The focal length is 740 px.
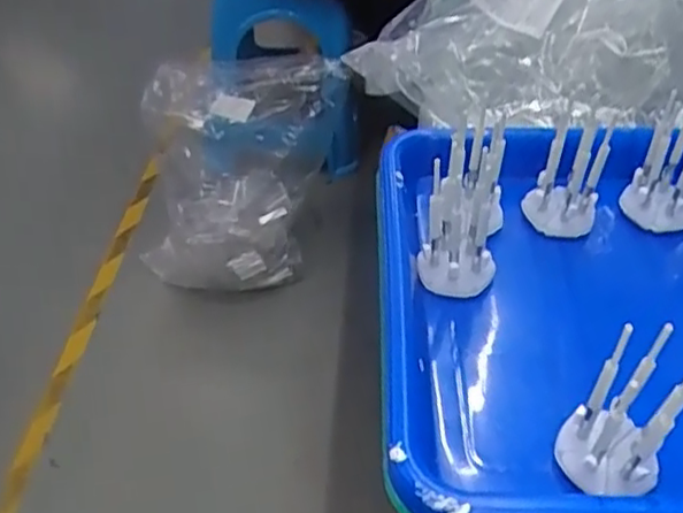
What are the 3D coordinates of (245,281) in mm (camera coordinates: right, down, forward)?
(-184, 47, 1405)

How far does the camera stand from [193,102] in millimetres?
1375

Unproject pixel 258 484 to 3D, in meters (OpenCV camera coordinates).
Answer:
(-0.144, 0.393, 1.272)

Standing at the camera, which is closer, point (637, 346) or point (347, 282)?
point (637, 346)

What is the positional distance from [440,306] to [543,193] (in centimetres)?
9.4

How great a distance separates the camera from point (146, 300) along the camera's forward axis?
56.51 inches

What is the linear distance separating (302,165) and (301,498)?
2.161 feet

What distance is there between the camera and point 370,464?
124.9cm

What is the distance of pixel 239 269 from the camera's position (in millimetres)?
1376

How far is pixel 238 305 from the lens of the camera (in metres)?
1.430

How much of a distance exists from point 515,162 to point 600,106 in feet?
0.286

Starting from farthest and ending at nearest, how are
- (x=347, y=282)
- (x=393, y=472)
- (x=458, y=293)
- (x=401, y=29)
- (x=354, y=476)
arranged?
(x=347, y=282)
(x=354, y=476)
(x=401, y=29)
(x=458, y=293)
(x=393, y=472)

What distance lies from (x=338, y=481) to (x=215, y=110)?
2.212 feet

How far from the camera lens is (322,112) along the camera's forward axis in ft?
4.508

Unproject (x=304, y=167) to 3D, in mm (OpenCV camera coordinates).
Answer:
(-78, -184, 1517)

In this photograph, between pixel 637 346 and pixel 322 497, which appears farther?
pixel 322 497

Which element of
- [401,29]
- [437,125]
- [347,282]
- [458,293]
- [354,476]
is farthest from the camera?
[347,282]

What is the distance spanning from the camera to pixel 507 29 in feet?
1.548

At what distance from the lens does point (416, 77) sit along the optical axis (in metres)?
0.484

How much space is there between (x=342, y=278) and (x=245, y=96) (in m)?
0.389

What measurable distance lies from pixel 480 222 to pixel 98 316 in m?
1.183

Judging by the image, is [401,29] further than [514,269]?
Yes

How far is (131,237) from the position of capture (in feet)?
5.152
